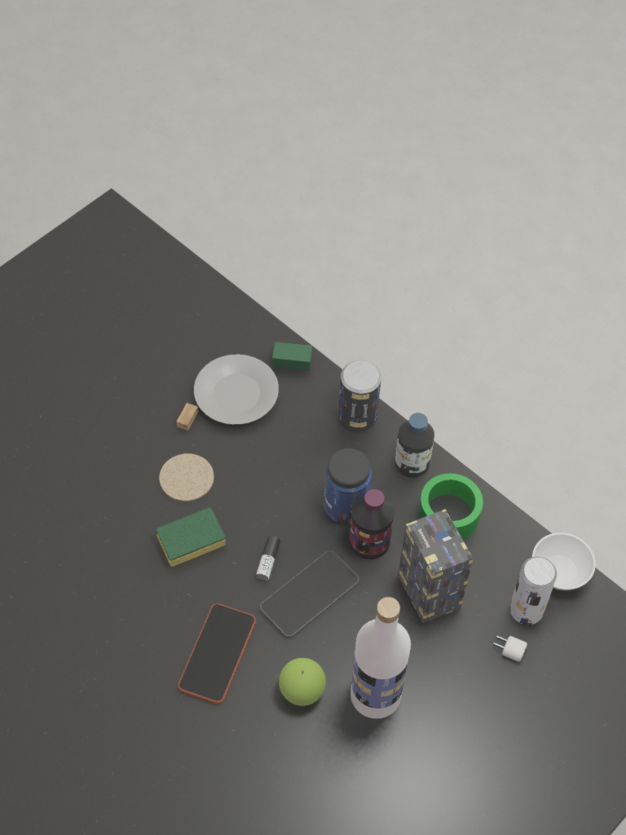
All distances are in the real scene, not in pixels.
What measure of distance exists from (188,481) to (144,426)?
5.35 inches

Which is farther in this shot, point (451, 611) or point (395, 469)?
point (395, 469)

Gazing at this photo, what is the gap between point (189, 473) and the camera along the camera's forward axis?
2.269m

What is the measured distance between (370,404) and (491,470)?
38.98 inches

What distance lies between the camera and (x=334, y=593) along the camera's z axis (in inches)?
84.61

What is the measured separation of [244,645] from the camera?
82.63 inches

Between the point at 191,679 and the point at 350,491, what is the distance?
1.228ft

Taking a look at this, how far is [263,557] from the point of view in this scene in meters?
2.169

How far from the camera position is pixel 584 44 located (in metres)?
3.979

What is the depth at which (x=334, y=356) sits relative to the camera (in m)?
3.354

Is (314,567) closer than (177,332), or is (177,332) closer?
(314,567)

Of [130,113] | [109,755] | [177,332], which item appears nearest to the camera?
[109,755]

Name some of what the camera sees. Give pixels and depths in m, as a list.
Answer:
- box (434, 565): 2.000 m
- coaster (187, 477): 2.264 m

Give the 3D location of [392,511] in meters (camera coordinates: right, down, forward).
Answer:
(0.123, 0.145, 2.124)

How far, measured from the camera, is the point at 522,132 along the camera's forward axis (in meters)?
3.781

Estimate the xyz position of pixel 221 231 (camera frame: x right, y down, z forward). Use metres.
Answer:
(-0.237, -0.480, 3.566)

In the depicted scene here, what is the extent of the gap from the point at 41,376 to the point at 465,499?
754mm

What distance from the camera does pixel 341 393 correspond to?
2265 mm
